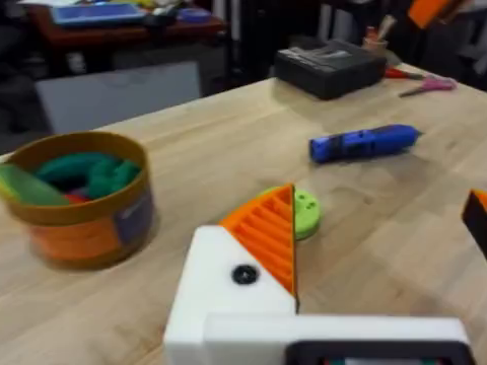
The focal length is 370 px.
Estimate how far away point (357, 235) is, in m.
0.475
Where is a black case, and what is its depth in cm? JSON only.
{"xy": [331, 70], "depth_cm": 78.0}
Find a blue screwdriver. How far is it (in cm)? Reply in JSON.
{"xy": [364, 143], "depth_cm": 59.8}
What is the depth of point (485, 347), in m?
0.368
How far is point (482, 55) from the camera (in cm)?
149.1
